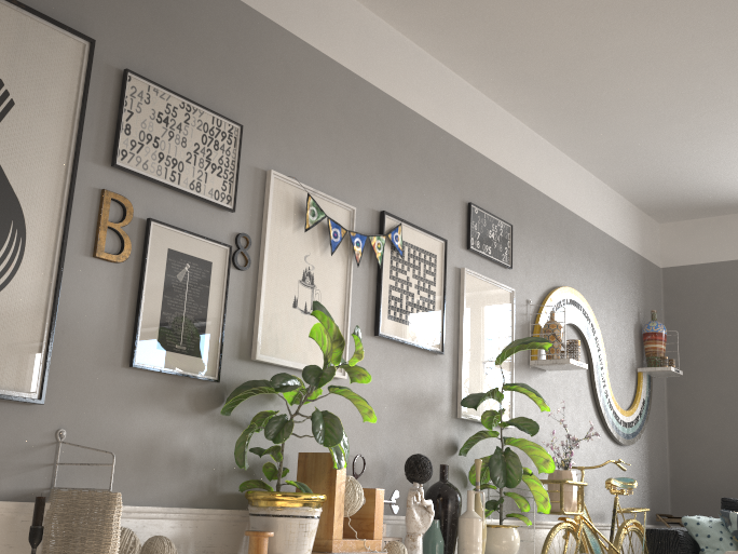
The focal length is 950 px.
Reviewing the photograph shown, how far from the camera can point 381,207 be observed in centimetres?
461

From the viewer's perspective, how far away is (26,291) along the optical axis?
2.97 metres

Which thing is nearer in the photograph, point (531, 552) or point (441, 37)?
point (441, 37)

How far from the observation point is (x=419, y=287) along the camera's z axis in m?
4.77

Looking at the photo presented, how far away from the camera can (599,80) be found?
17.4 feet

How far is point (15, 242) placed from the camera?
9.68 feet

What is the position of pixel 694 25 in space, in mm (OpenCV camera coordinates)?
(1617, -1249, 4662)

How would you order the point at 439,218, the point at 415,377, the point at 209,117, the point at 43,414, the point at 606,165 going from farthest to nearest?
the point at 606,165 > the point at 439,218 > the point at 415,377 > the point at 209,117 > the point at 43,414

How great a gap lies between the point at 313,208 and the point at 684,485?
4579 millimetres

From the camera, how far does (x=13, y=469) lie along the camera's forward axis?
2.91m

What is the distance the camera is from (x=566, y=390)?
20.0 ft

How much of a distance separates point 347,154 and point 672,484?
4387mm

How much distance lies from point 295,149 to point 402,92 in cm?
98

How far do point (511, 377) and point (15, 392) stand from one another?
3.18 metres

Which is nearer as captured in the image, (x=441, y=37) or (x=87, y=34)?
(x=87, y=34)

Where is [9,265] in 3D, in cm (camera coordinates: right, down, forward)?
(-109, -4, 293)

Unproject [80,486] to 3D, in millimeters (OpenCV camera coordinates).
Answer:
(-918, 665, 3092)

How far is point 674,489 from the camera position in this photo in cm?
735

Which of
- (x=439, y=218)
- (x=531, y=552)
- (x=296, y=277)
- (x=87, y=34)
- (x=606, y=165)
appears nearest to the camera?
(x=87, y=34)

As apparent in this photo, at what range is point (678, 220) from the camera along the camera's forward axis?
25.5ft

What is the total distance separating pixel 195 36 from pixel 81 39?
22.7 inches

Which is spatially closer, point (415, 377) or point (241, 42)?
point (241, 42)

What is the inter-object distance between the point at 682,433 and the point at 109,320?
5.42 m
